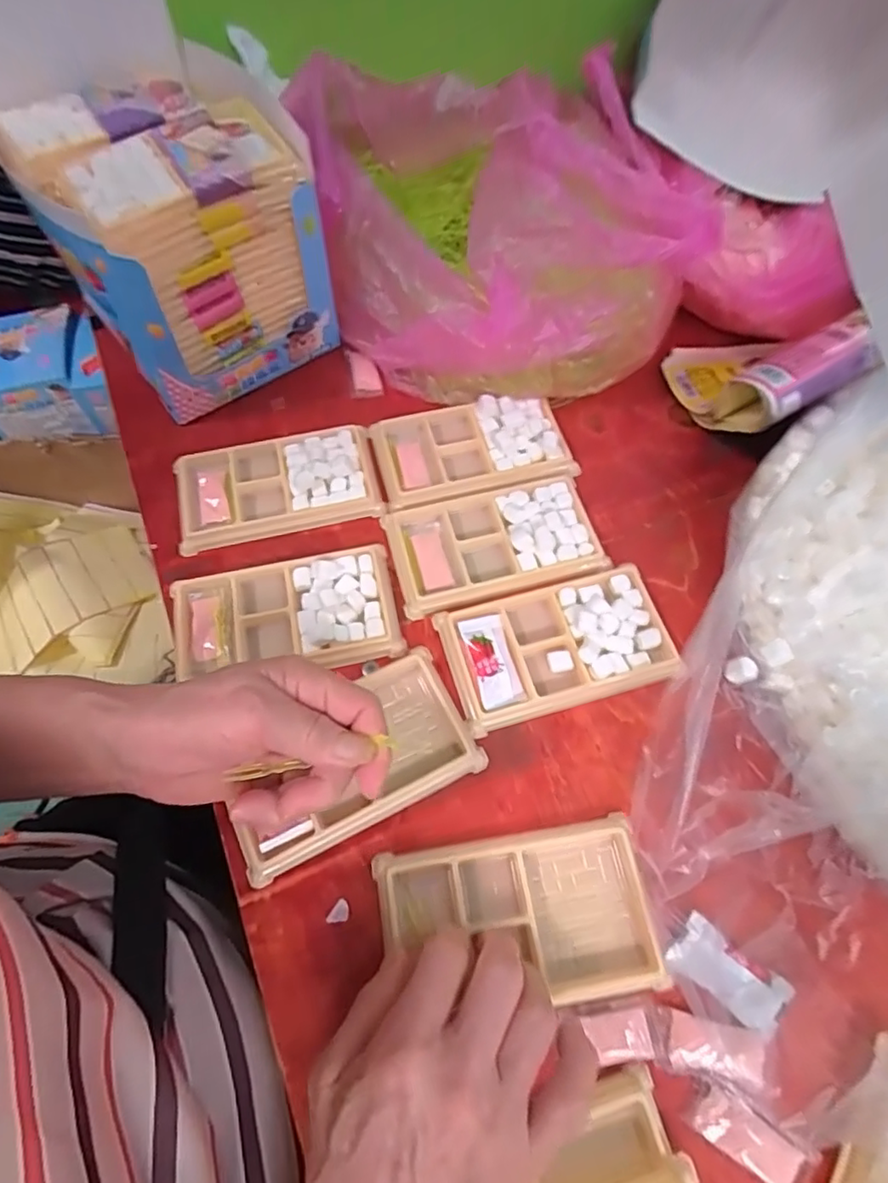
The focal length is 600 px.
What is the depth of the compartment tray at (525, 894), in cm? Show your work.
Endpoints: (385, 947), (646, 901)
Real size ~ 13.4 cm
Size in pixels = sqrt((646 - 385)**2 + (947 - 901)**2) = 265 px
Distance = focal length * real size / size in pixels = 600 * 13.4 / 265 = 30.3 cm
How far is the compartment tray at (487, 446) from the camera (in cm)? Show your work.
Endpoints: (377, 466), (561, 431)
Real size ~ 13.5 cm
Size in pixels = sqrt((561 - 377)**2 + (466 - 431)**2) = 187 px
Distance = focal length * real size / size in pixels = 600 * 13.5 / 187 = 43.3 cm
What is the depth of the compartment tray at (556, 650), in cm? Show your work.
Endpoints: (454, 682), (660, 616)
Real size ~ 13.2 cm
Size in pixels = sqrt((660 - 454)**2 + (682 - 616)**2) = 216 px
Distance = focal length * real size / size in pixels = 600 * 13.2 / 216 = 36.7 cm
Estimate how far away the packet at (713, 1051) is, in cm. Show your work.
Endpoints: (666, 1040), (764, 1067)
Real size ~ 4.7 cm
Size in pixels = sqrt((764 - 666)**2 + (1067 - 1040)**2) = 102 px
Distance = focal length * real size / size in pixels = 600 * 4.7 / 102 = 27.6 cm
